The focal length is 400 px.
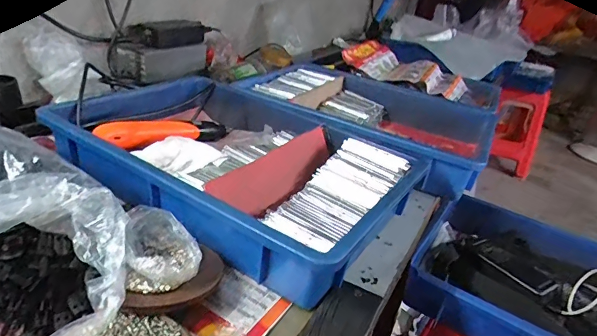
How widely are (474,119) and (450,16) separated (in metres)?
1.271

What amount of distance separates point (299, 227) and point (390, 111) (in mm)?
582

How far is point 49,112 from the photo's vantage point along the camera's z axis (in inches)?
19.69

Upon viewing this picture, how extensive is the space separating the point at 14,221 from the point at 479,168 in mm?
533

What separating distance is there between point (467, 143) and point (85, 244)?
0.725 meters

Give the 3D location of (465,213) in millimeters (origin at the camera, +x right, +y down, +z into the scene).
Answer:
(319, 88, 775)

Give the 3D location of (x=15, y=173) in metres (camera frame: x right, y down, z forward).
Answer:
(-0.252, 0.005, 0.360)

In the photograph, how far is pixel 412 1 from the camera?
8.770 feet

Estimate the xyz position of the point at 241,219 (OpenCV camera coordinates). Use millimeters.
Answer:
(-51, 46, 361)

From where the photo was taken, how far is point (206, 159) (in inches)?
20.88

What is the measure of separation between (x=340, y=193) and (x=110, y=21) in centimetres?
52.4

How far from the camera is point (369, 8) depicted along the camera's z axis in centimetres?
184.2

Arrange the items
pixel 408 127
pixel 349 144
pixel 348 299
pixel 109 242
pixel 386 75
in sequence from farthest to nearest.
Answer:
pixel 386 75 > pixel 408 127 > pixel 349 144 > pixel 348 299 > pixel 109 242

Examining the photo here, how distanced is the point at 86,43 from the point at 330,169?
1.506 ft

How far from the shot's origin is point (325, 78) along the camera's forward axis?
86.3cm

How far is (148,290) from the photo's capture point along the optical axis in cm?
34.7

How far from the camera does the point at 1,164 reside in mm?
361

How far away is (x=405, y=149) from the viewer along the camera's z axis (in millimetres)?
577

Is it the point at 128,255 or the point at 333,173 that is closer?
the point at 128,255

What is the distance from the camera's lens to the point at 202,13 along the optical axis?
96.3cm

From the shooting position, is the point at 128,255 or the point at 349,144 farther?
the point at 349,144

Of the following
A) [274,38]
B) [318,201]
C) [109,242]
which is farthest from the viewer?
[274,38]

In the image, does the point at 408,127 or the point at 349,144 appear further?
the point at 408,127
